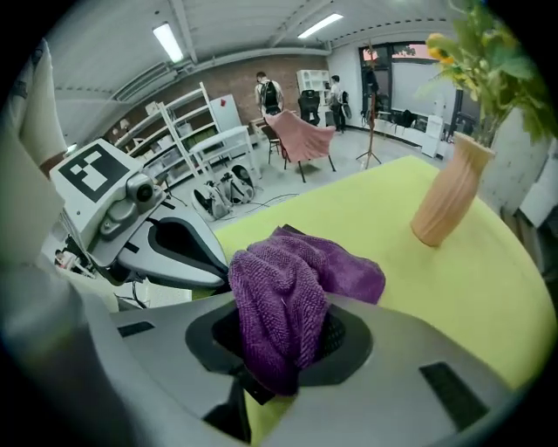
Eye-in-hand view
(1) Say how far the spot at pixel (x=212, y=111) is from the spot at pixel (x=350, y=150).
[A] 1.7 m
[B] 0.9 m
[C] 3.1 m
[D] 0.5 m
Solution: C
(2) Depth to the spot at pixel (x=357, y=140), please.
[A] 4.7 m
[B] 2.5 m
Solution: B
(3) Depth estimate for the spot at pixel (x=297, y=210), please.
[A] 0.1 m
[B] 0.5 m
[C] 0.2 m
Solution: C
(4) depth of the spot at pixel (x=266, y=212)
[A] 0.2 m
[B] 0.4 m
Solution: A
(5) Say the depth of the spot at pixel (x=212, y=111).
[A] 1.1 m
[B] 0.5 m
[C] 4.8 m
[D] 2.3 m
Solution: D
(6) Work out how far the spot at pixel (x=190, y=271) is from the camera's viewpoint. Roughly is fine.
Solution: 0.1 m
